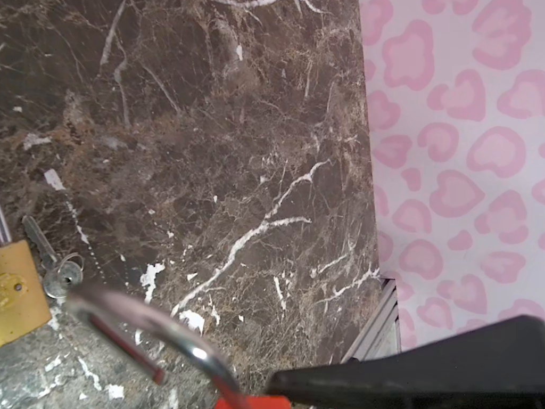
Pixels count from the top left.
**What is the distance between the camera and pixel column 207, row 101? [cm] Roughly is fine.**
28 centimetres.

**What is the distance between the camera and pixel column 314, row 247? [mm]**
418 millimetres.

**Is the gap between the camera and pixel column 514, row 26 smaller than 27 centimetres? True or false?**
False.

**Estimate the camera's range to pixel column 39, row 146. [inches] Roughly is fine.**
7 inches.

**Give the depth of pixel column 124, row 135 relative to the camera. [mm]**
219 millimetres.

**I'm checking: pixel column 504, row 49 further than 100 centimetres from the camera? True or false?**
False.

